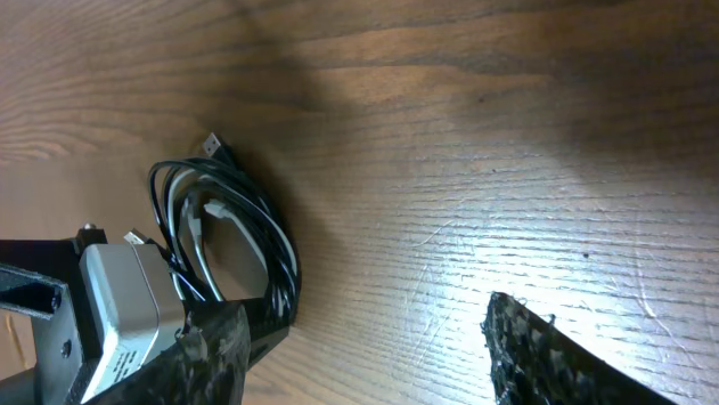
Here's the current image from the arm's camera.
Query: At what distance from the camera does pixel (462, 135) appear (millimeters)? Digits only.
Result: 149
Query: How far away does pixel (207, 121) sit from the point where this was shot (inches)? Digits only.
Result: 9.4
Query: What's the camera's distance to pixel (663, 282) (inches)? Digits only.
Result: 4.8
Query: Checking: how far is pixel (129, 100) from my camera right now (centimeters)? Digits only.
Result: 29.2
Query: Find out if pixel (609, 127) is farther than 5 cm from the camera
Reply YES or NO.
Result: YES.
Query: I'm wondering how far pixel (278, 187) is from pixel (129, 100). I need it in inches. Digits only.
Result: 6.8
